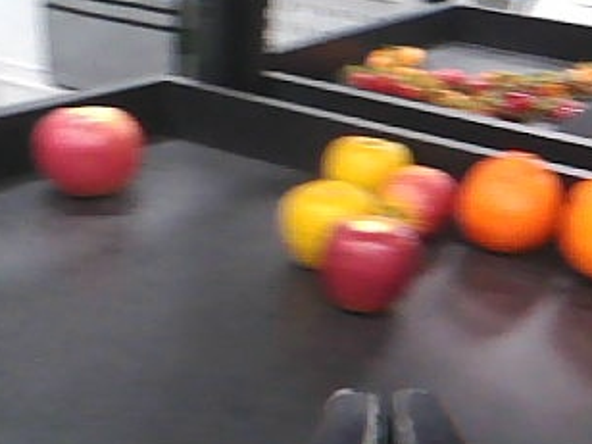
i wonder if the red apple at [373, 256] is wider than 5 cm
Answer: yes
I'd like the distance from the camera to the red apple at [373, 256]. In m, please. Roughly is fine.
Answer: 0.74 m
